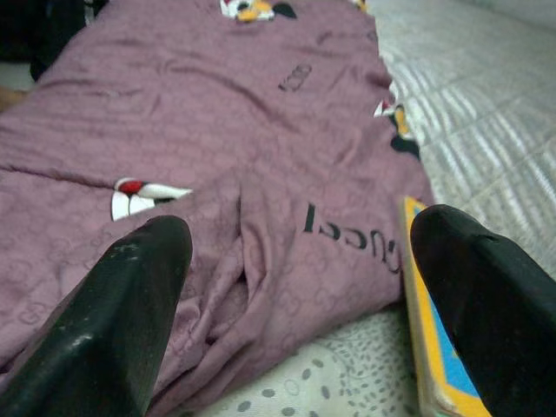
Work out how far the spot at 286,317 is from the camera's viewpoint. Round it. 21cm, roughly.
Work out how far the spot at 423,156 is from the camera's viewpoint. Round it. 47cm, roughly.
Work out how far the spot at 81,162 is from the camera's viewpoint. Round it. 28cm, roughly.
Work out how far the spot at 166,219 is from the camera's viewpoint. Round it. 10cm, roughly.
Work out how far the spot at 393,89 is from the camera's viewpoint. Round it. 59cm, roughly.
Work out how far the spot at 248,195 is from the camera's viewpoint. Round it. 25cm, roughly.
